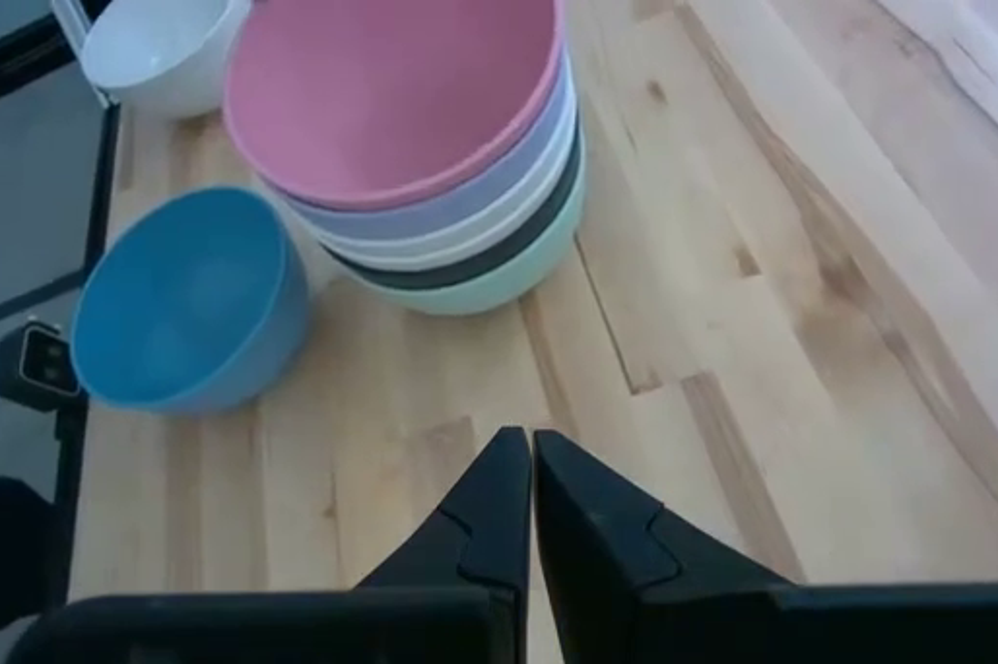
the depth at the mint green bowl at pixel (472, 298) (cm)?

31.8

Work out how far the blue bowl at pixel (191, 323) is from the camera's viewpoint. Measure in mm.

428

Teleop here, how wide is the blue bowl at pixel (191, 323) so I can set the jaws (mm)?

145

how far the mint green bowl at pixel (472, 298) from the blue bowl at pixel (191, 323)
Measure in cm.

22.3

